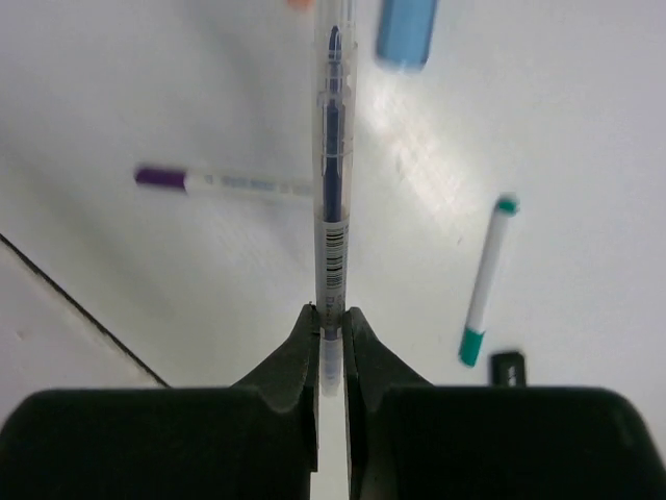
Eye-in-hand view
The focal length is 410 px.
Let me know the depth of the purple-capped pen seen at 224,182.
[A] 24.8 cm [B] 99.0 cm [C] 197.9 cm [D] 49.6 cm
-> [A] 24.8 cm
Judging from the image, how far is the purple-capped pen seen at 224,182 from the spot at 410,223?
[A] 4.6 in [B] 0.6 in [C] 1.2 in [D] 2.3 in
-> [A] 4.6 in
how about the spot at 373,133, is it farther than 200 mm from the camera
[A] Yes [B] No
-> [A] Yes
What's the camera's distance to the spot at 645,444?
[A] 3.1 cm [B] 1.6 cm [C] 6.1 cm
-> [A] 3.1 cm
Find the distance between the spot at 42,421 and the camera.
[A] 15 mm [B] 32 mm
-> [B] 32 mm
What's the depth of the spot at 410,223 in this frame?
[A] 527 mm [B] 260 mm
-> [B] 260 mm
